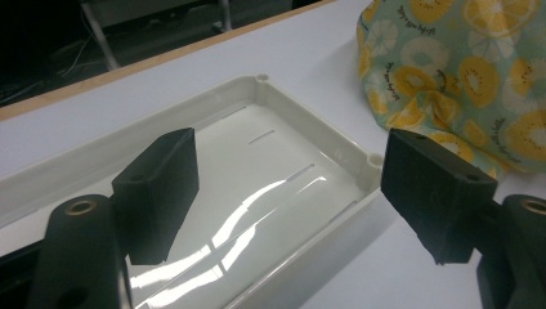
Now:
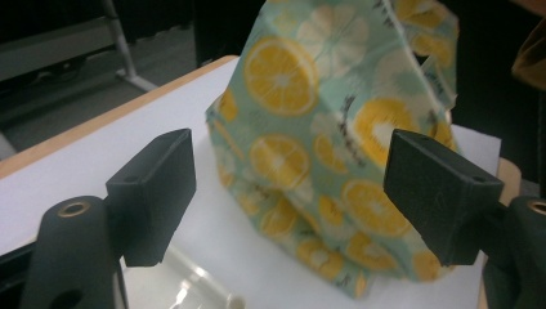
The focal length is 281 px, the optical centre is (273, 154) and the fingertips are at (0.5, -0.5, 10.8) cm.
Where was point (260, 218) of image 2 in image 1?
[387, 116]
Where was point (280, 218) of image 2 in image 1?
[408, 116]
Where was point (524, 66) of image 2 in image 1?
out of view
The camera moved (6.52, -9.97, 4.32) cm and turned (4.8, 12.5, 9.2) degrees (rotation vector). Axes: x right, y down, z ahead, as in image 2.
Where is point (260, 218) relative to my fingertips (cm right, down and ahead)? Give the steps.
Same point in image 1: (387, 116)
Lens distortion: small
Without the rotation = (387, 116) rotated by (-4.8, -12.5, -9.2) degrees = (315, 129)
Disparity in y = 129 - 218 = -89 px
Pixels from centre = 129 - 154 = -25 px
Depth = (focal length * move down - pixels from centre * move ahead) / disparity = (281 * (-9.97) - (-25) * 4.32) / (-89) = (-2801.57 - (-108)) / (-89) = -2693.57 / (-89) = 30.3 cm
Right of the camera = (x - centre x) * depth / focal length = (260 - 273) * 30.3 / 281 = -1.4 cm
Down from the camera = (y - centre y) * depth / focal length = (218 - 154) * 30.3 / 281 = 6.9 cm
From the fingertips = (right, down, depth) - fingertips = (-1.4, 6.9, 30.3) - (0.5, -0.5, 10.8) = (-1.9, 7.4, 19.5) cm
Between the fingers? no
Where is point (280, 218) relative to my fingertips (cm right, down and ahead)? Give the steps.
Same point in image 1: (408, 116)
Lens distortion: small
Without the rotation = (408, 116) rotated by (-4.8, -12.5, -9.2) degrees = (333, 127)
Disparity in y = 127 - 218 = -91 px
Pixels from centre = 127 - 154 = -27 px
Depth = (focal length * move down - pixels from centre * move ahead) / disparity = (281 * (-9.97) - (-27) * 4.32) / (-91) = (-2801.57 - (-116.64)) / (-91) = -2684.93 / (-91) = 29.5 cm
Right of the camera = (x - centre x) * depth / focal length = (280 - 273) * 29.5 / 281 = 0.7 cm
Down from the camera = (y - centre y) * depth / focal length = (218 - 154) * 29.5 / 281 = 6.7 cm
From the fingertips = (right, down, depth) - fingertips = (0.7, 6.7, 29.5) - (0.5, -0.5, 10.8) = (0.2, 7.2, 18.7) cm
Between the fingers? no
